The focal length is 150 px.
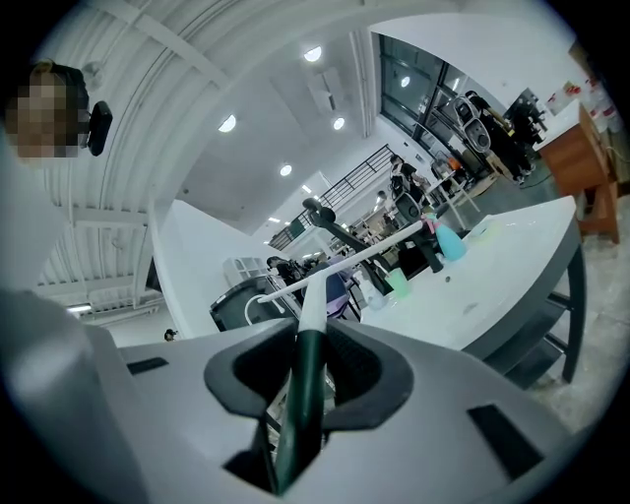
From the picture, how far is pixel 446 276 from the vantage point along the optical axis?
37.3cm

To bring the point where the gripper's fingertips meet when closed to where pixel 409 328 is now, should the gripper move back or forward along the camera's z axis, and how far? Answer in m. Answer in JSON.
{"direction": "forward", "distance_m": 0.206}

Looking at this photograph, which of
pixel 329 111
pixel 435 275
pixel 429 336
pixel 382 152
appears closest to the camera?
pixel 429 336

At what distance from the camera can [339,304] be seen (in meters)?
0.97

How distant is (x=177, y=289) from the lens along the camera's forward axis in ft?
3.13

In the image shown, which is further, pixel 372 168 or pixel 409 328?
pixel 372 168

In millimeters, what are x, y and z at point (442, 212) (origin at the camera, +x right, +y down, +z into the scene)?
(477, -140, 442)

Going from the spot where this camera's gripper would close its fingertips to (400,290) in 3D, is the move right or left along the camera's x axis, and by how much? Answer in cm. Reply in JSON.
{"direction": "right", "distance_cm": 31.0}

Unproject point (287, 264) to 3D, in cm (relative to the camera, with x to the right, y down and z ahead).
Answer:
(-43.3, 24.2, 246.8)

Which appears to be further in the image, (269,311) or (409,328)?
(269,311)

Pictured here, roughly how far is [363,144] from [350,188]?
2004 millimetres

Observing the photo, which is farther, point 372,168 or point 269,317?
point 372,168

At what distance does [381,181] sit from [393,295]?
590.9cm

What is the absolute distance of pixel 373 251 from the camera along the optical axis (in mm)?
168

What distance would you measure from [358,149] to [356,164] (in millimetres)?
703

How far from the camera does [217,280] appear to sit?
2127 millimetres

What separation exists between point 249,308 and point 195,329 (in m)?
0.47

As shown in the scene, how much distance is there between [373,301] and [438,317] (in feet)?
0.81

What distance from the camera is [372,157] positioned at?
5135 millimetres

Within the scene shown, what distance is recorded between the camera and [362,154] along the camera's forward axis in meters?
5.25

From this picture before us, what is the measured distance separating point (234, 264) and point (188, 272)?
1.32 meters

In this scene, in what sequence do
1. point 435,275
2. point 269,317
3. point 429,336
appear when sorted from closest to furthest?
point 429,336 → point 435,275 → point 269,317

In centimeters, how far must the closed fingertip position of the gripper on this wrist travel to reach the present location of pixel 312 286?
4.3

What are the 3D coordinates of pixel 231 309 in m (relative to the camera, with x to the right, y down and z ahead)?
(-0.677, 0.495, 1.095)

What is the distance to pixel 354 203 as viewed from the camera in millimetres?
5520

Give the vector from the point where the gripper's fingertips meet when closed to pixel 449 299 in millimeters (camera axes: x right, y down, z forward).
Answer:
(347, 72, 180)

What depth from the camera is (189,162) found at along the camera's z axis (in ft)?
3.48
